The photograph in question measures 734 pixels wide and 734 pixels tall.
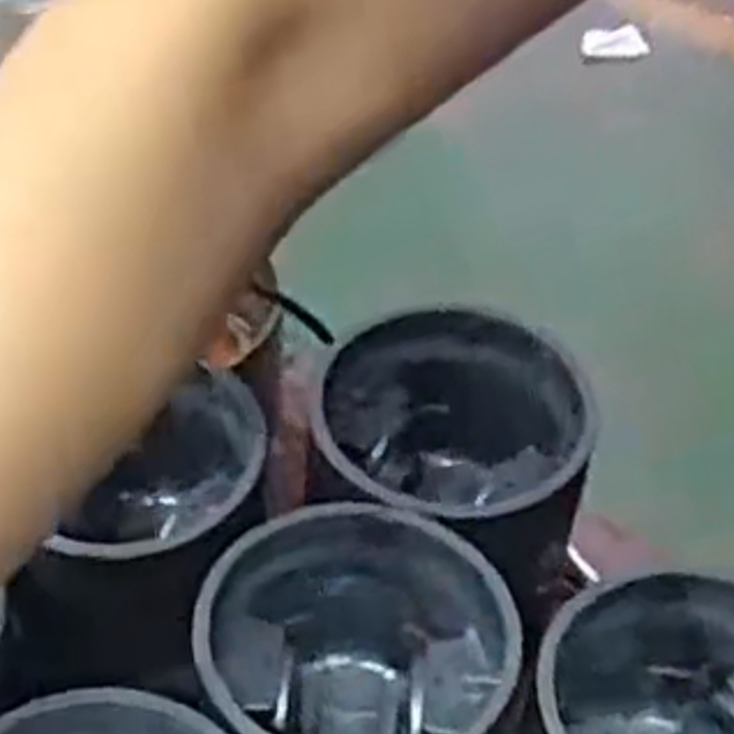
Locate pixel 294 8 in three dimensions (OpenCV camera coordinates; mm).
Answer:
(-15, -70, 285)

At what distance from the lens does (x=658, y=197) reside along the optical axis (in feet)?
2.118

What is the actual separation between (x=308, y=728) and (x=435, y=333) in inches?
5.45

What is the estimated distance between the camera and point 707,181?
0.648 metres

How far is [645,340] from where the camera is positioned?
0.700 metres

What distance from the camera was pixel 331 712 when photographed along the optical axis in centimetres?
46.6

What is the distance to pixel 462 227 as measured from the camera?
62.9 cm

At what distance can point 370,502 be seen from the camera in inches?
17.05

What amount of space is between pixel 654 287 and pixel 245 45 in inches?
16.75

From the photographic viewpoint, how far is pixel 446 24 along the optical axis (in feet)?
0.964

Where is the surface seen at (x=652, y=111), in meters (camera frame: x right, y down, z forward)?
(0.116, -0.104, 0.612)

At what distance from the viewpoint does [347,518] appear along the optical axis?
0.425 metres

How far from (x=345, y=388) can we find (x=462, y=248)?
6.82 inches

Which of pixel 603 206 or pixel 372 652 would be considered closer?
pixel 372 652

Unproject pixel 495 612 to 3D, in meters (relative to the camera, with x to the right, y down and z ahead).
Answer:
(0.037, 0.071, 0.417)

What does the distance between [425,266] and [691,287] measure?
13.3 centimetres

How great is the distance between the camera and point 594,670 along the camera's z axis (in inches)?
17.55

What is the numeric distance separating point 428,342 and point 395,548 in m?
0.079
